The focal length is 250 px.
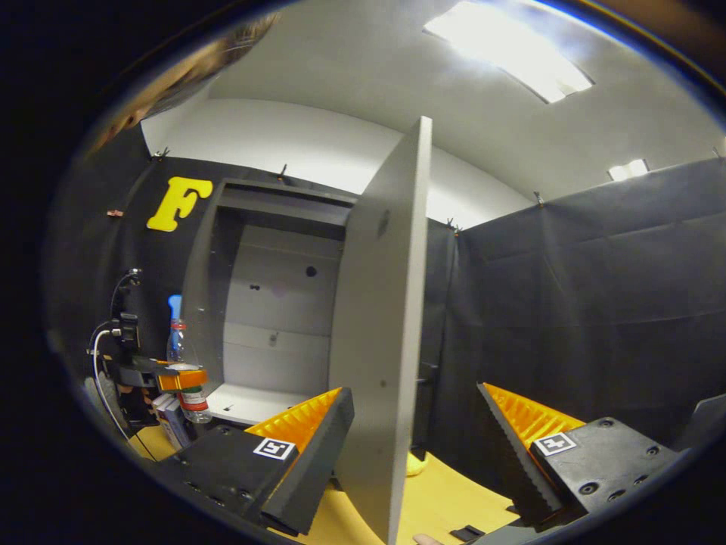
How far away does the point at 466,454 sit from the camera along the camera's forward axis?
793 mm

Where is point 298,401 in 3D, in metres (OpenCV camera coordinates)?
(-0.215, 0.429, 0.617)

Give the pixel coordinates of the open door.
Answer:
[380,341]

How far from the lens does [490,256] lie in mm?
1074

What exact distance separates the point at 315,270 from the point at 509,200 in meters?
1.903

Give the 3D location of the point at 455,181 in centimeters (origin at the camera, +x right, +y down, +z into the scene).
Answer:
(65.2, -77.4, 157.4)

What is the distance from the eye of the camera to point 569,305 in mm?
641

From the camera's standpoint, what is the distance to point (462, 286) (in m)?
1.192

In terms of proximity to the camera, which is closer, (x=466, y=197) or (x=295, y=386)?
(x=295, y=386)

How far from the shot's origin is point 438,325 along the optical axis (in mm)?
1199

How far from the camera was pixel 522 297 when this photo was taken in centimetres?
84.5

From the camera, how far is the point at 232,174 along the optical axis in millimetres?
925

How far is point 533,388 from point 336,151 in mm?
1707

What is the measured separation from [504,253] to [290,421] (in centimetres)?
116.0

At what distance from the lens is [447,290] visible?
4.136 feet

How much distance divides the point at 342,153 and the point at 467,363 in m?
1.504

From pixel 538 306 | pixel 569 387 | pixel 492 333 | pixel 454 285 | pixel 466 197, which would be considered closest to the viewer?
pixel 569 387

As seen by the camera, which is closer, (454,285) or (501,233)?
(501,233)
